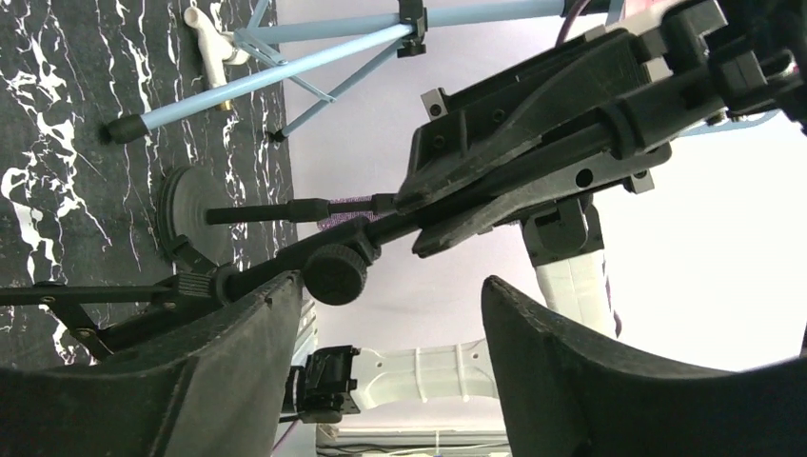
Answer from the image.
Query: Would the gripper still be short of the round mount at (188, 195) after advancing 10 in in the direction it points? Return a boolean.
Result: False
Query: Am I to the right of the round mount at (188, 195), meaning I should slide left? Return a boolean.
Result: True
